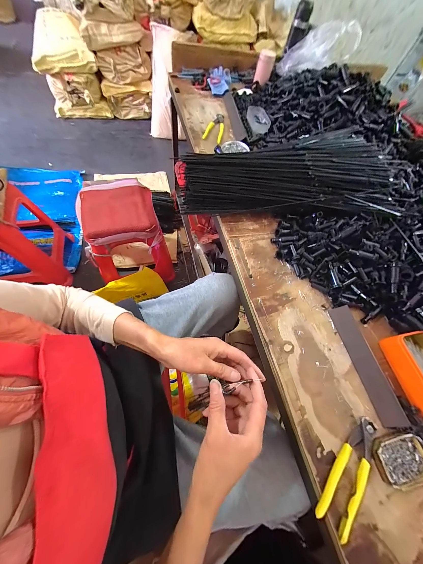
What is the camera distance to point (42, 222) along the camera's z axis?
1.079 meters

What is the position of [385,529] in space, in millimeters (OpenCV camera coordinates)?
(254, 360, 285)

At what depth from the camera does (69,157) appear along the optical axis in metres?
1.522

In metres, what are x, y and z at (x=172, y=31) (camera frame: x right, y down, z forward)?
(-0.254, -1.640, 1.285)

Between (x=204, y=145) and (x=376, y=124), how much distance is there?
55.6 centimetres

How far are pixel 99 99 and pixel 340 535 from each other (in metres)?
2.556

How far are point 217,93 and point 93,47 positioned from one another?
54.69 inches

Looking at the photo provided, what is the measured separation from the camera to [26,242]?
2.965ft

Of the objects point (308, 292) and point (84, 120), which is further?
point (84, 120)

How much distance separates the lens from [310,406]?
351 millimetres

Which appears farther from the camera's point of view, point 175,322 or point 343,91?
point 343,91

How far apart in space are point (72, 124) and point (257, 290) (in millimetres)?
2130

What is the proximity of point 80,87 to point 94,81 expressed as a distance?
0.394 feet

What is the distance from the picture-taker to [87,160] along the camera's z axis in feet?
5.027

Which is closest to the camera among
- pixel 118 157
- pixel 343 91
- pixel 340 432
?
pixel 340 432

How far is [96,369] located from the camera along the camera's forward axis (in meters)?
0.248

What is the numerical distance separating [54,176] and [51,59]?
82.8cm

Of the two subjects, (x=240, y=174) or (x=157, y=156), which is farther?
(x=157, y=156)

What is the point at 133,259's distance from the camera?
1.196 meters

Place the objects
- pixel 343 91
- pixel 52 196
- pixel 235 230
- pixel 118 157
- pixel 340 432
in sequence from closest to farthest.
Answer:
pixel 340 432
pixel 235 230
pixel 343 91
pixel 52 196
pixel 118 157

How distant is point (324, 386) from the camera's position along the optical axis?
1.205 ft

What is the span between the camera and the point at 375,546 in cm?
27.4

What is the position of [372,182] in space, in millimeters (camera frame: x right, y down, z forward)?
(405, -251, 494)
